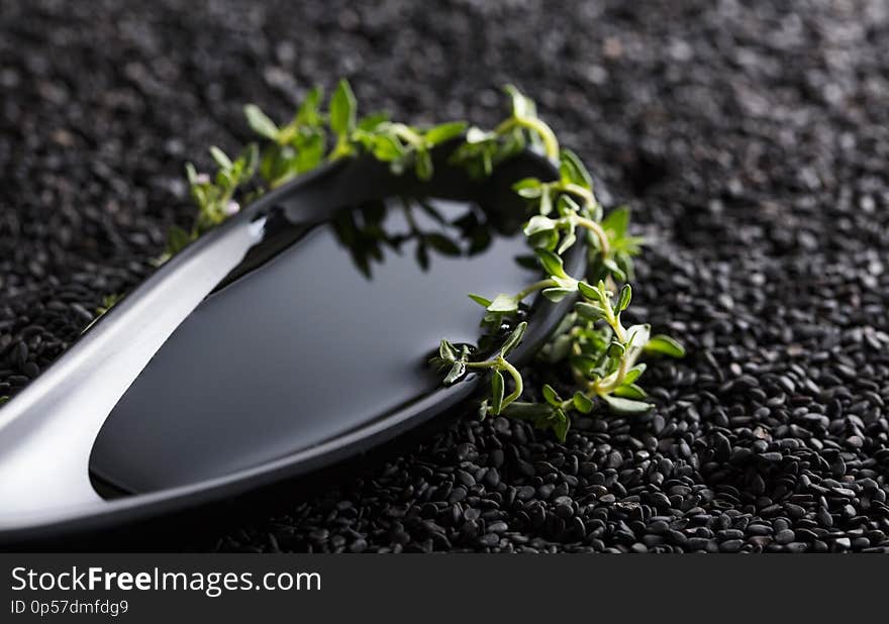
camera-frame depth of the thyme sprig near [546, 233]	20.5cm
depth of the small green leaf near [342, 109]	23.0cm
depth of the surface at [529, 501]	19.6cm
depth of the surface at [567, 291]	19.6cm
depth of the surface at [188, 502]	17.2cm
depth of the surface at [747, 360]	21.8cm
